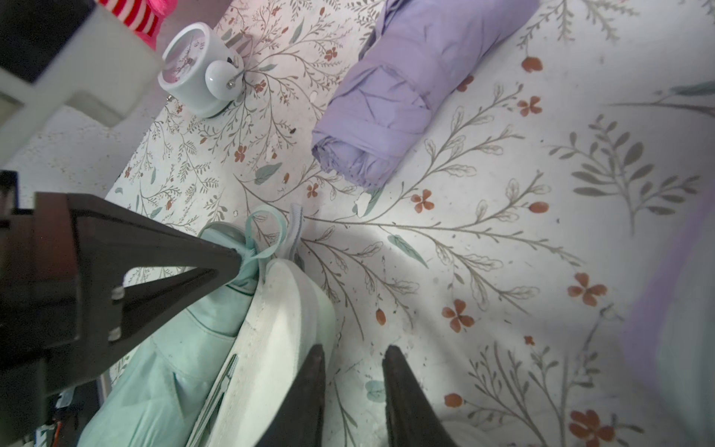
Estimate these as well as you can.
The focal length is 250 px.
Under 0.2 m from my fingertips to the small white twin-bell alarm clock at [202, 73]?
no

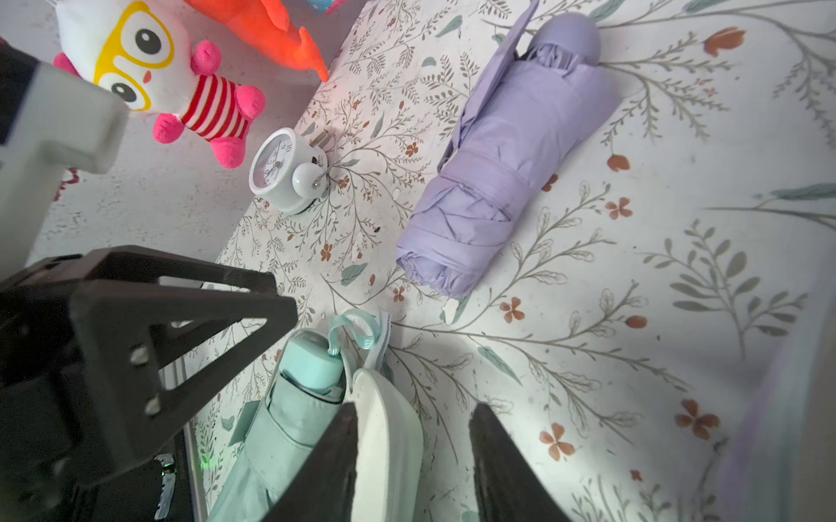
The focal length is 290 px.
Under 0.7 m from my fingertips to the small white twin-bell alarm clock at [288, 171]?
yes

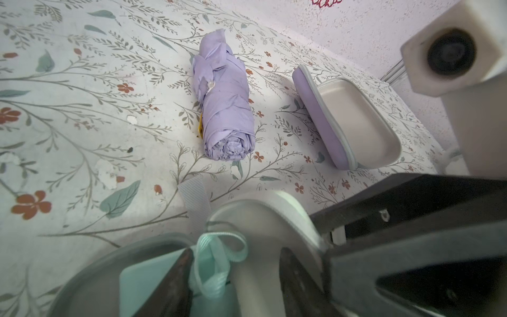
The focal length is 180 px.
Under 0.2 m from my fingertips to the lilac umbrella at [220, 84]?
yes

